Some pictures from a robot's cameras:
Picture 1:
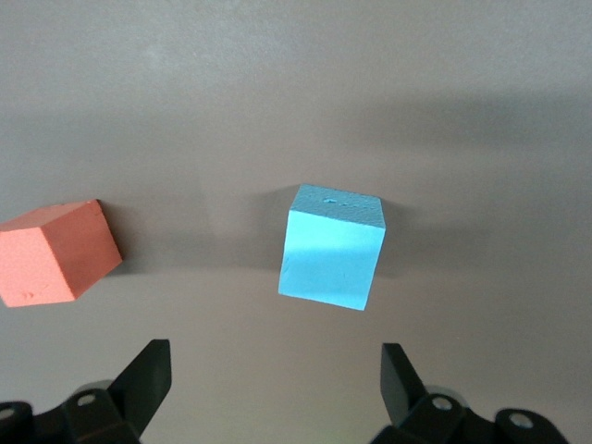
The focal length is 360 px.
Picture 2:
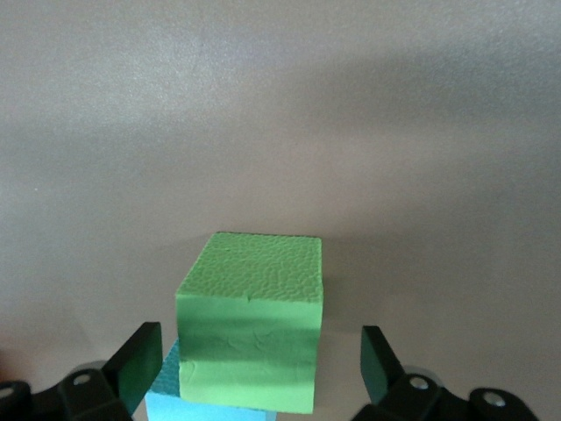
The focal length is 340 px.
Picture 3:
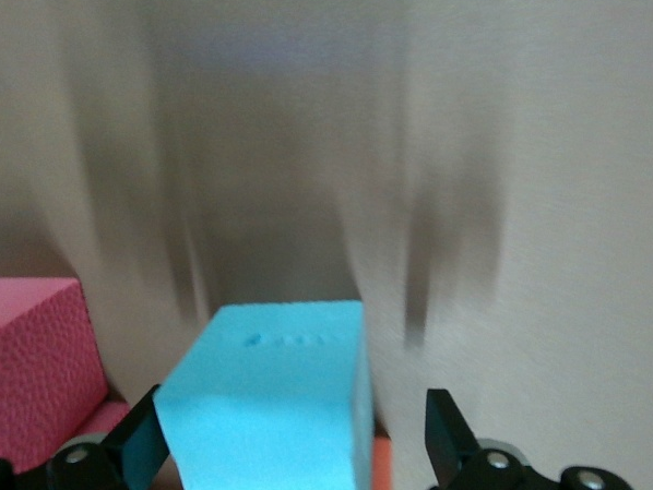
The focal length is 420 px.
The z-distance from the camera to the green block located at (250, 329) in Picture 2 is 13.8 cm.
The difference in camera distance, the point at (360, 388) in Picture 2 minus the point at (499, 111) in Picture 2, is 6.6 cm.
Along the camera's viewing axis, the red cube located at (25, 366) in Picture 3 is 15.5 cm out.
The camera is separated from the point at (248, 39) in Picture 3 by 14.1 cm.
